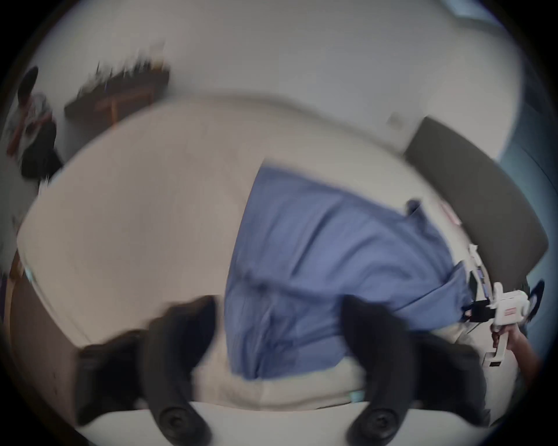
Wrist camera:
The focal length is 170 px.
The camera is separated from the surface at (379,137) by 1.18 meters.
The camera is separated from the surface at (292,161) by 0.51 meters.
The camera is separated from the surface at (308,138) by 0.77 meters.
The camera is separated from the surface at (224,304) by 0.18 meters.
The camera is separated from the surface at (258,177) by 0.38 meters.
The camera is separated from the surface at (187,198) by 0.28 meters.
